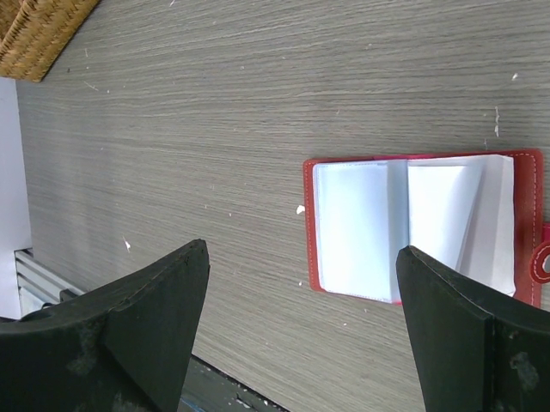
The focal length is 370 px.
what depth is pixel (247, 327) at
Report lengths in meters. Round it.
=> 0.36 meters
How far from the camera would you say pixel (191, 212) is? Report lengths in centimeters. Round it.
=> 39 centimeters
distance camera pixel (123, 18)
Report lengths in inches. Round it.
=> 17 inches
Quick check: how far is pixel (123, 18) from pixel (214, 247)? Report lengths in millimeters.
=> 274 millimeters
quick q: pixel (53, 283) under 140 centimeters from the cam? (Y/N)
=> Y
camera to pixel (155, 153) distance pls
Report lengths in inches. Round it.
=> 17 inches
